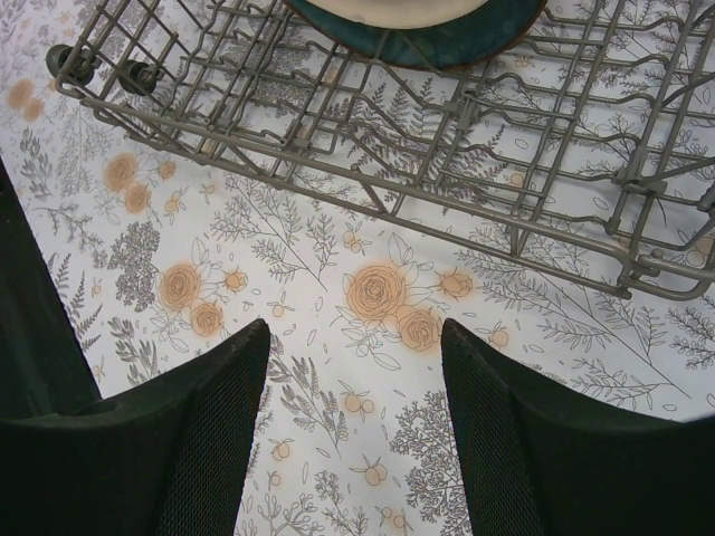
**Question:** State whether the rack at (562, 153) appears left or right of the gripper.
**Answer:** Right, I think.

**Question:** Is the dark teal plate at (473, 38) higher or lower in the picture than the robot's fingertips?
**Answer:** The dark teal plate at (473, 38) is higher in the picture.

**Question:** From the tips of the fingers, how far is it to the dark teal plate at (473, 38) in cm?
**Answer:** It measures 24.0 centimeters.

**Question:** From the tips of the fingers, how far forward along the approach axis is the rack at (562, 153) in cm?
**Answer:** 16.6 centimeters ahead.

